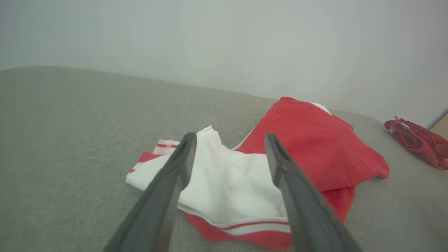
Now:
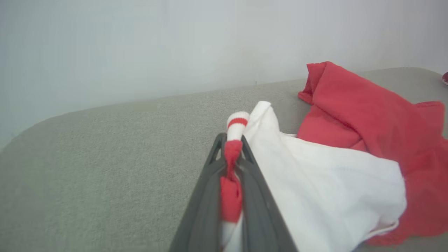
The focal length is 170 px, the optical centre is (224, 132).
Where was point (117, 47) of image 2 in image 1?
[121, 28]
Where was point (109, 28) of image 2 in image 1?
[119, 11]
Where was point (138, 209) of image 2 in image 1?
[97, 134]
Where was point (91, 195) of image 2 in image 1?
[60, 118]
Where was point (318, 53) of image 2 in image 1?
[292, 82]
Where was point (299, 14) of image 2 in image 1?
[280, 46]
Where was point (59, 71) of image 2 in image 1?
[63, 34]
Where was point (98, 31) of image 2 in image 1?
[109, 11]
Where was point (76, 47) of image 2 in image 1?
[85, 18]
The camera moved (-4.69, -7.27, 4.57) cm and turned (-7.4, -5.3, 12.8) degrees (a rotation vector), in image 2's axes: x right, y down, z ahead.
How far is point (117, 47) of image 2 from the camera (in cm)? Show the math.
Match in image 1: (121, 28)
Lens distortion: small
Corrected for the turn = (121, 28) rotated by (7.4, 5.3, -12.8) degrees = (111, 28)
Parallax in y = 28 - 47 = -19 px
Pixels from centre = 28 - 132 = -104 px
Depth = (focal length * move down - pixels from centre * move ahead) / parallax = (170 * (-7.27) - (-104) * 4.57) / (-19) = (-1235.9 - (-475.28)) / (-19) = -760.62 / (-19) = 40.0 cm
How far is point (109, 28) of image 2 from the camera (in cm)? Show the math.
Match in image 1: (119, 11)
Lens distortion: too large to triangulate
Depth by eye: about 37.0 cm
